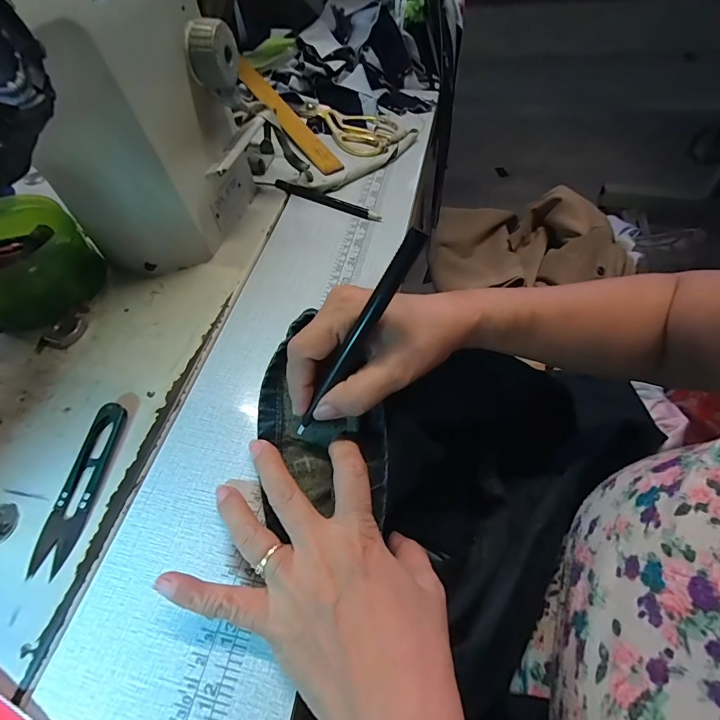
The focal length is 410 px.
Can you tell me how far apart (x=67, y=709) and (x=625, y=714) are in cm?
24.5

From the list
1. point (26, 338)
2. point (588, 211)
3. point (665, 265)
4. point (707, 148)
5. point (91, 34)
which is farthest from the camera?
point (665, 265)

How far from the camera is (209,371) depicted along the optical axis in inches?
11.77

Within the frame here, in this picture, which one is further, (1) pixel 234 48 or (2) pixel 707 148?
(2) pixel 707 148

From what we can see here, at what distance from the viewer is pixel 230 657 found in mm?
201

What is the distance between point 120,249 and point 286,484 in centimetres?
25.8

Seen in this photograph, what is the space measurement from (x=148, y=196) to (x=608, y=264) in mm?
835

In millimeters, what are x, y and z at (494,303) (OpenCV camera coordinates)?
(87, -37, 264)

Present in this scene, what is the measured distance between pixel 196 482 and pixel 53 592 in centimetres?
8.7

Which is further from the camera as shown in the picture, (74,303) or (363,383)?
(74,303)

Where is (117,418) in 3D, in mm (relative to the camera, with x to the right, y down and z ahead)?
(-162, 39, 271)

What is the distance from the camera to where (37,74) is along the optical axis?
18.0 centimetres

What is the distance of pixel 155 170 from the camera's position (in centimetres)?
29.0

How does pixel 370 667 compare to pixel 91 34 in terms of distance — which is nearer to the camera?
pixel 370 667

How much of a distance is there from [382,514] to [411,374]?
80mm

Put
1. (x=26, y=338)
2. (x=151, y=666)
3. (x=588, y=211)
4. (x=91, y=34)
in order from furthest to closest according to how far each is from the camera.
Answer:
1. (x=588, y=211)
2. (x=26, y=338)
3. (x=91, y=34)
4. (x=151, y=666)

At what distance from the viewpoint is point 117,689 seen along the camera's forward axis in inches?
7.66

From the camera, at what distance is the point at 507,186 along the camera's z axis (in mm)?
1878

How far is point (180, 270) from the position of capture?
0.359m

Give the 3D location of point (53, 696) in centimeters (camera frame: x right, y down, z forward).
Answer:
(-14.6, 16.0, 19.4)

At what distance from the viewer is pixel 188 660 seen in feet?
0.659

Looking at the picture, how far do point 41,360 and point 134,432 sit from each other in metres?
0.112

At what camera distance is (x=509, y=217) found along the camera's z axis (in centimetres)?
92.6
